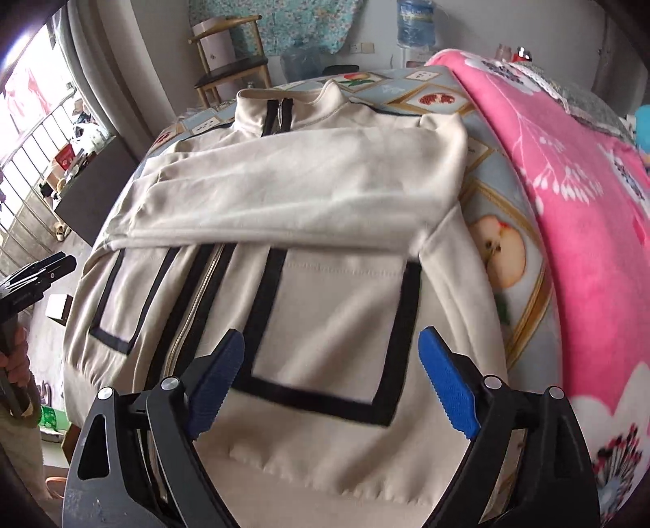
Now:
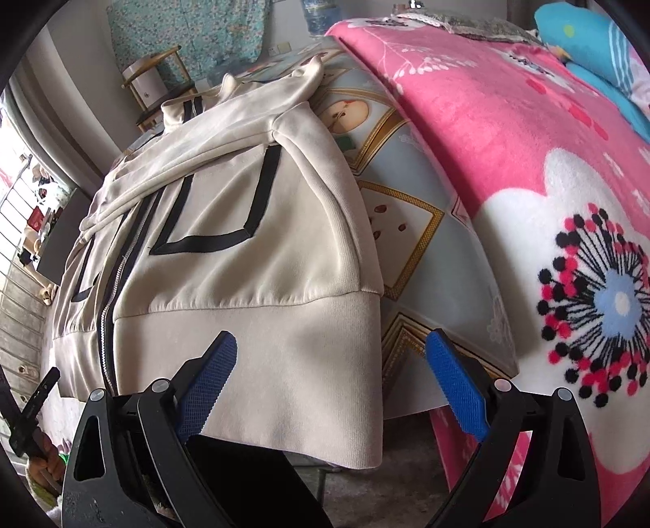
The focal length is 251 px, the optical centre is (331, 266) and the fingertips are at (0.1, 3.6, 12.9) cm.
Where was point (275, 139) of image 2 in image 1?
[421, 261]
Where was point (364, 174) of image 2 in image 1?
[512, 371]
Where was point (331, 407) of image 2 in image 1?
out of view
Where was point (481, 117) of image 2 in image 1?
[608, 310]
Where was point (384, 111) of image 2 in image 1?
[538, 265]
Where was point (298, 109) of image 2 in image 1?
[455, 222]
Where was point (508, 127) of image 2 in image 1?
[622, 333]
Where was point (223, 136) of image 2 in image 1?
[347, 222]
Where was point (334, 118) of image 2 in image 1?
[488, 250]
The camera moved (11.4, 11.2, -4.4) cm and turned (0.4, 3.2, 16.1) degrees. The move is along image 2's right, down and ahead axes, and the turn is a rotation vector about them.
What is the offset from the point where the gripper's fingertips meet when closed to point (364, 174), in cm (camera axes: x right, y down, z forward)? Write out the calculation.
In image 1: (512, 371)
Lens distortion: too large to triangulate
Depth by eye ≈ 18.8 cm
Right of the camera ≈ 2.6 cm
Down from the camera ≈ -7.3 cm
Offset = (right, down, depth) − fingertips = (2.6, -7.3, 18.8) − (0.1, 3.6, 12.9) = (2.5, -10.9, 5.9) cm
Would closing now pinch that exact spot? no
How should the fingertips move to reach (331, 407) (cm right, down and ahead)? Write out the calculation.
In image 1: out of view, so can't triangulate
Depth by eye ≈ 11.0 cm
Right of the camera ≈ 0.0 cm
Down from the camera ≈ 7.0 cm
Offset = (right, down, depth) − fingertips = (0.0, 7.0, 11.0) − (0.1, 3.6, 12.9) = (-0.1, 3.4, -1.9) cm
Would closing now pinch that exact spot? no
